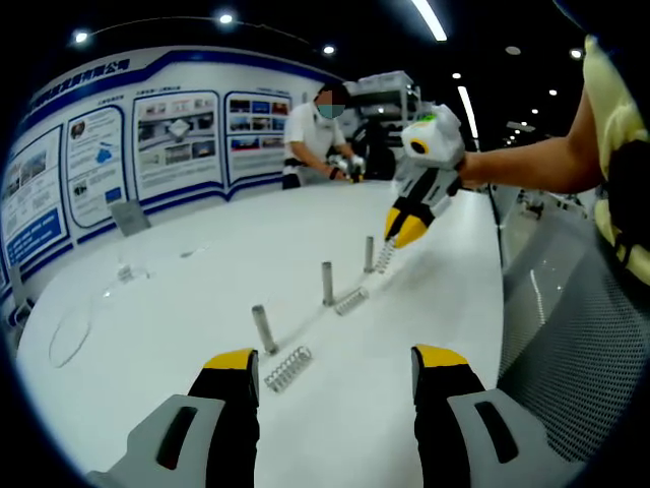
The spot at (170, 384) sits 14 cm from the camera.
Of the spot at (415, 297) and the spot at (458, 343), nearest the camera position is the spot at (458, 343).
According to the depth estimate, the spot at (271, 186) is 252 cm from the camera.
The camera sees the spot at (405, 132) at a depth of 24 cm.
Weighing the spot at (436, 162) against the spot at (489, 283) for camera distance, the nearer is the spot at (436, 162).
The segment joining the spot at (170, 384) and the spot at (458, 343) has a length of 31 cm.
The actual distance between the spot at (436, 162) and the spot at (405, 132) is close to 6 cm.
